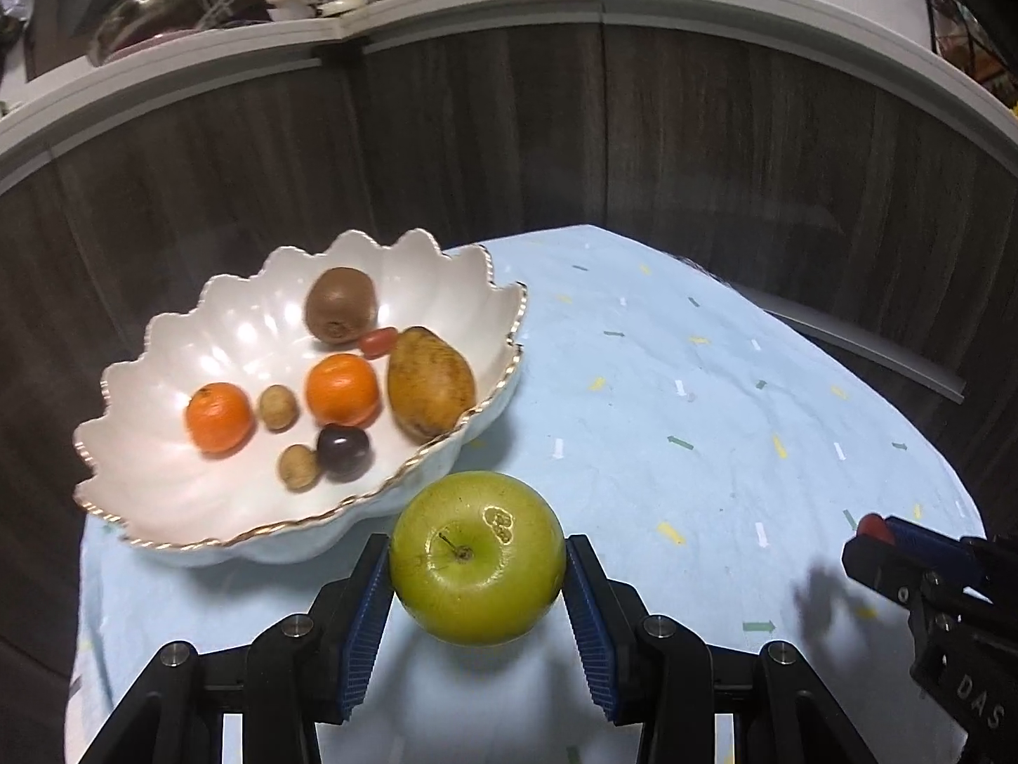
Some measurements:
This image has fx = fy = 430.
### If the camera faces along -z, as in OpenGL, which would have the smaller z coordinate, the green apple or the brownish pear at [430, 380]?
the brownish pear

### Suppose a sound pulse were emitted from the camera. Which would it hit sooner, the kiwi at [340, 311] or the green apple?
the green apple

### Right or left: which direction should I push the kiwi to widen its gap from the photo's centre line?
left

